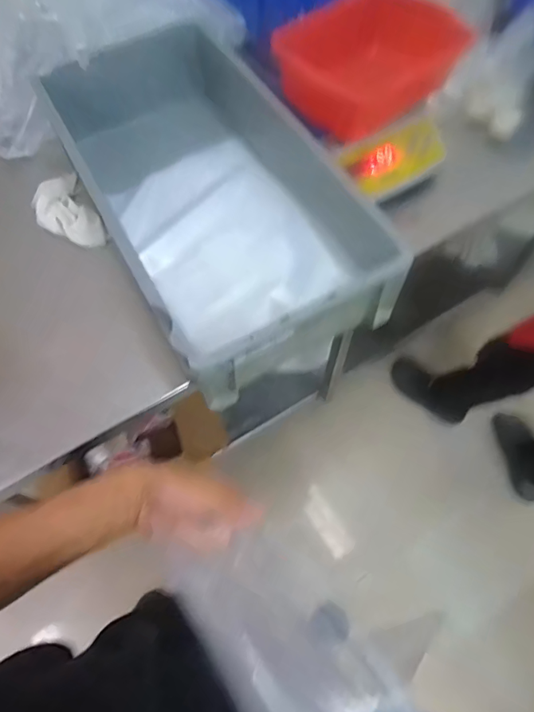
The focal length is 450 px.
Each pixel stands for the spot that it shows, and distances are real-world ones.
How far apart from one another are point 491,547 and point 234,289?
4.243 feet

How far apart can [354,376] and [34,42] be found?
1.246 metres

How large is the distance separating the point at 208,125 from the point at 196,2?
0.300m

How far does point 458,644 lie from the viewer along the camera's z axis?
55.53 inches

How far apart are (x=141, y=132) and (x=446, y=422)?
49.17 inches

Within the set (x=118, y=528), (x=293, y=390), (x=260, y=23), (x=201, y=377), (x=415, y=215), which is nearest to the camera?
(x=118, y=528)

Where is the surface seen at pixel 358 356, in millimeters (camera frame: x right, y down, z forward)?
(306, 1, 1523)

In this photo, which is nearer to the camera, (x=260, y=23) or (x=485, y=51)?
(x=485, y=51)

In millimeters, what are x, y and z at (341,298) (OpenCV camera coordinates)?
(93, -72, 570)

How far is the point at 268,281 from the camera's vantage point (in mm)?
753

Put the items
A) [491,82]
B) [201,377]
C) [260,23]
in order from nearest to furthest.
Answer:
[201,377] < [491,82] < [260,23]

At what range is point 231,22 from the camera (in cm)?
106.1

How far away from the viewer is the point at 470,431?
152.2 cm

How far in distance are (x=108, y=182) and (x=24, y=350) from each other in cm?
38.6

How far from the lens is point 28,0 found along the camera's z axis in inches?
41.22

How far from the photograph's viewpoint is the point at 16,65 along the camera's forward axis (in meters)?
0.946

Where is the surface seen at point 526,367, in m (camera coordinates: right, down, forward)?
(0.604, 0.026, 1.055)

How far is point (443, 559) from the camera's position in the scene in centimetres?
152.8

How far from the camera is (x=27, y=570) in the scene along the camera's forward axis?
37.3 centimetres

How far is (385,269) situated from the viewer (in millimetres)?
587

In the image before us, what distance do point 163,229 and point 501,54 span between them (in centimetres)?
72.5

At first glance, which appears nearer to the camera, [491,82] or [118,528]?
[118,528]

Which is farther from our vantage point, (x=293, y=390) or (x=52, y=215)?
(x=293, y=390)
